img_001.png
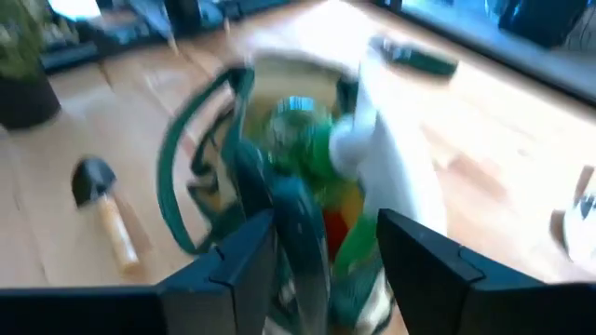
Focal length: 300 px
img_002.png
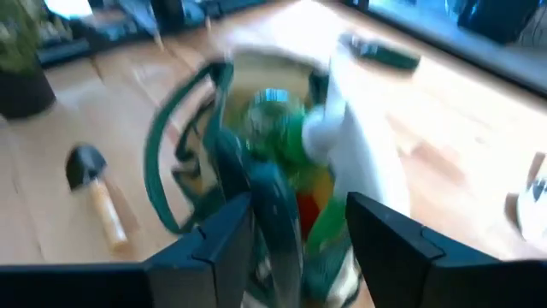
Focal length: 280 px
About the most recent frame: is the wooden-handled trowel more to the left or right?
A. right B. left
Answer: B
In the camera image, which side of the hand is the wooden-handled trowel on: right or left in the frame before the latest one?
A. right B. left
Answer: B
